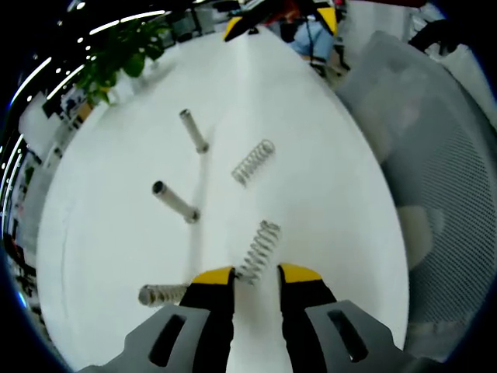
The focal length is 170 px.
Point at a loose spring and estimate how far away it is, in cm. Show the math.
Location: (259, 250)
Opposite edges: (249, 247), (271, 259)
Size in pixels = √((271 − 249)² + (259 − 247)²) = 25 px
Real size ≈ 2.0 cm
Distance = focal length × real size ÷ size in pixels = 170 × 2.0 ÷ 25 = 13.6 cm
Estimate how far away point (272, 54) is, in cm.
35.8
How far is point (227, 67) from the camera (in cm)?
32.7
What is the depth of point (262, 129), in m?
0.194
